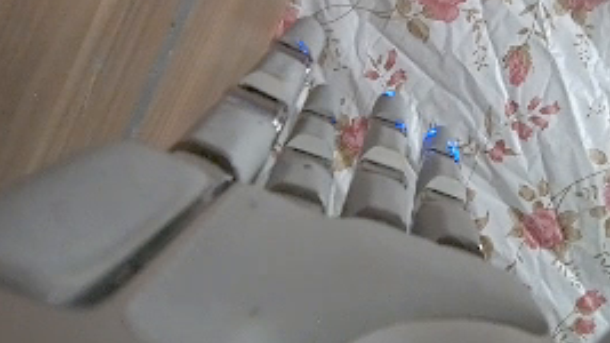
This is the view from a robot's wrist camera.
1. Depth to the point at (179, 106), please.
Approximately 42.1 cm.
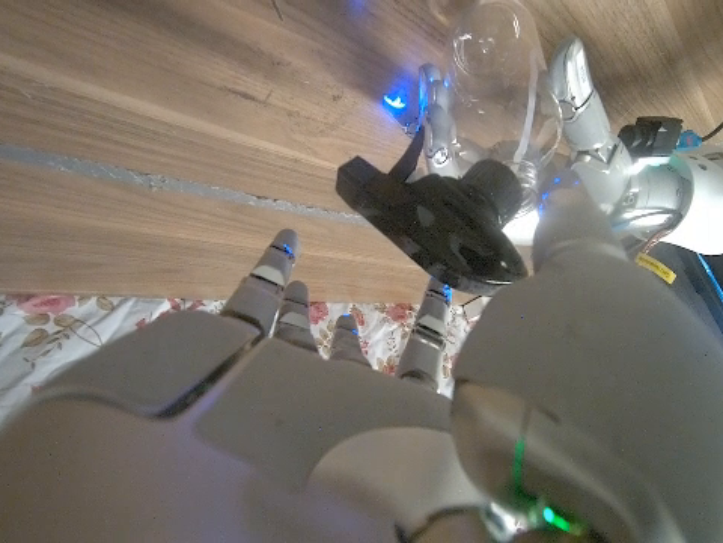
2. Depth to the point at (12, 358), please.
Approximately 44.5 cm.
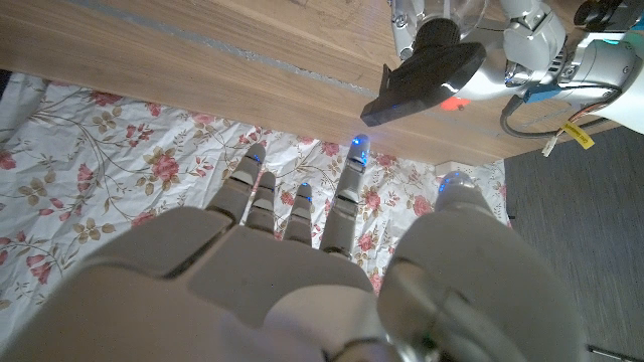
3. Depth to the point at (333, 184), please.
Approximately 68.9 cm.
